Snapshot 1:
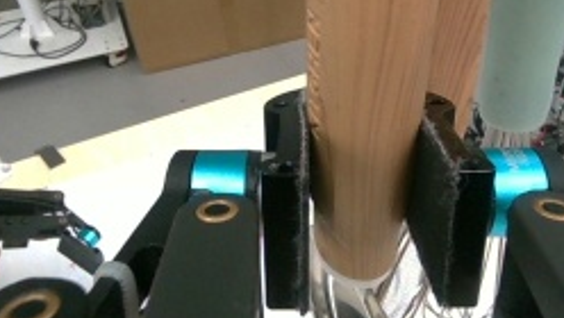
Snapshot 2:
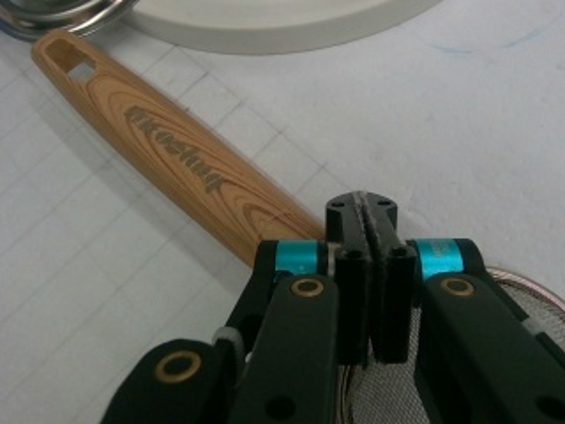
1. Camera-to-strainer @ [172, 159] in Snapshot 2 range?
0.12 m
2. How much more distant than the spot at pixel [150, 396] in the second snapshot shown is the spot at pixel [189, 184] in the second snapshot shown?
0.07 m
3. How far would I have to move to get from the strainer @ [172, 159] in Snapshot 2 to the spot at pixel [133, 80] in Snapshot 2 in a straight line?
0.04 m
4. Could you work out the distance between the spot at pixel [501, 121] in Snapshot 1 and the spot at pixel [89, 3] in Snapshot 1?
2.27 m
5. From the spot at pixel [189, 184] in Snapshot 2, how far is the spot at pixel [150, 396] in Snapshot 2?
0.07 m
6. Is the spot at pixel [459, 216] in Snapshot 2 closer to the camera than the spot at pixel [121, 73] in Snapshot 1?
Yes
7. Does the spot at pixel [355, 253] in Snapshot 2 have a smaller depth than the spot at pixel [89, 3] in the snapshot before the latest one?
Yes
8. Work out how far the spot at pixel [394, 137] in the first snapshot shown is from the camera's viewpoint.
0.09 m
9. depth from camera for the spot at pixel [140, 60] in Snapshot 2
0.15 m
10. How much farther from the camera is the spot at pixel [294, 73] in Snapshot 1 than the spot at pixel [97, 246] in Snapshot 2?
1.80 m
